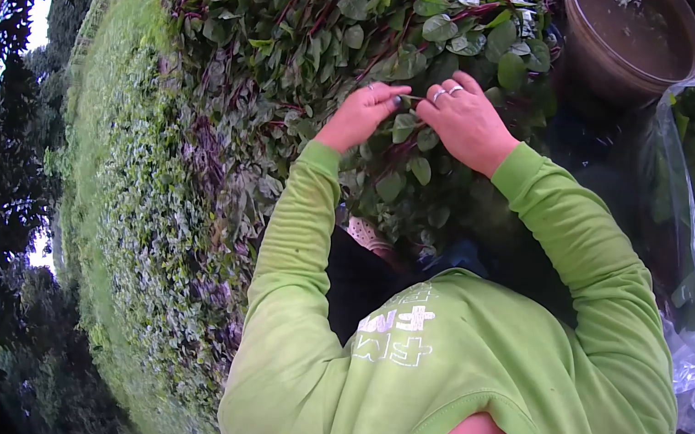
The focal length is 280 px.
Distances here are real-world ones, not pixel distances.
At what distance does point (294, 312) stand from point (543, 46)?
541 mm

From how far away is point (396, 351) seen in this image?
241 mm

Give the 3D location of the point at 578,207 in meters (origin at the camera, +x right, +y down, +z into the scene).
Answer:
(0.245, -0.005, 0.225)

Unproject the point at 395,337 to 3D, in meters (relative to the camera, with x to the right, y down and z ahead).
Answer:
(0.046, 0.123, 0.263)

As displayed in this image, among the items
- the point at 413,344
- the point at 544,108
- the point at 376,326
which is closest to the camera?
the point at 413,344

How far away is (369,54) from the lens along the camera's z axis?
47.2cm

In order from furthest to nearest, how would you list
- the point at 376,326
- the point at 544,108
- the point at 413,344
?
1. the point at 544,108
2. the point at 376,326
3. the point at 413,344

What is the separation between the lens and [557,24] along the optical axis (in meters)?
0.494

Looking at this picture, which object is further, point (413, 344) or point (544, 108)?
point (544, 108)

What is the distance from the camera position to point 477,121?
0.302 meters

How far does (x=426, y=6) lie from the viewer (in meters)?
0.322

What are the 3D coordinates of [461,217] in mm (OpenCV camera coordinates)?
(267, 3, 623)

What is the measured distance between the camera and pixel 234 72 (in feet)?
2.311

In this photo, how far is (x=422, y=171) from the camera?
0.459 metres

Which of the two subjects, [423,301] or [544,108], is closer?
[423,301]

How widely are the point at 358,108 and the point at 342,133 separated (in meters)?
0.041

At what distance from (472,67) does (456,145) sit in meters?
0.209

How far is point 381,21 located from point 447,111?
0.891 ft

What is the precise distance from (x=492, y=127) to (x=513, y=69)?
0.165 metres

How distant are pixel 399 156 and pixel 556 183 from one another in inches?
9.99

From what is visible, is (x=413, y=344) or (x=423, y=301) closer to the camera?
(x=413, y=344)

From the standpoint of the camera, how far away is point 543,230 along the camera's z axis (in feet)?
0.863

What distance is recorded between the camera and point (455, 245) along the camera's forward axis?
64.1 centimetres
